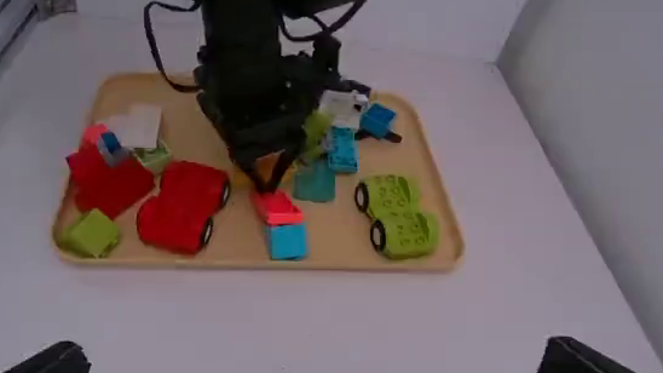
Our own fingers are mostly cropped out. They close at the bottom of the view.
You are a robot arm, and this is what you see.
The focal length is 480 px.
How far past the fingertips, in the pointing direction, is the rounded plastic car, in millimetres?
302 mm
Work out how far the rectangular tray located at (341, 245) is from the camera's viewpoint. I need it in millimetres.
452 mm
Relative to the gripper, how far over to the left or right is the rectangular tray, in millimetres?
26 mm to the right
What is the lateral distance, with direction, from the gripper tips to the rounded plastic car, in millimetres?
121 mm to the left
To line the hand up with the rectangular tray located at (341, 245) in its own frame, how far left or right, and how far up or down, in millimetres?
26 mm to the right and 170 mm down
